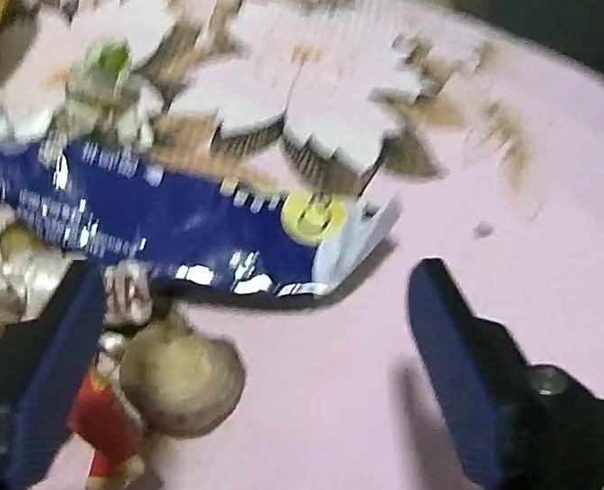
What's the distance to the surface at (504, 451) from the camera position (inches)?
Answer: 2.8 in.
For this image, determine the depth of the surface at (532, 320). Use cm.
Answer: 17.6 cm.
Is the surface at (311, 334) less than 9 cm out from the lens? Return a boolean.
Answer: False
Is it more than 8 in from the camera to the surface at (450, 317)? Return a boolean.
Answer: False
